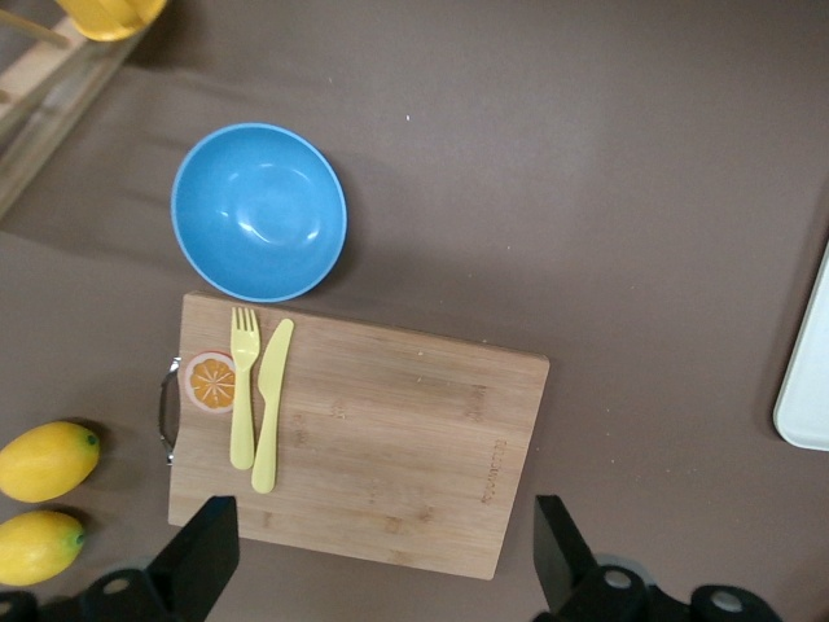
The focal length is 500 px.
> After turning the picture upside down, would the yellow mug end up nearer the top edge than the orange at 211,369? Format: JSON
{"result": "no"}
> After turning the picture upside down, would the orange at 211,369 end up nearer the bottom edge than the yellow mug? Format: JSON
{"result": "no"}
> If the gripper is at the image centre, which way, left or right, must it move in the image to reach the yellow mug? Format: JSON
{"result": "left"}
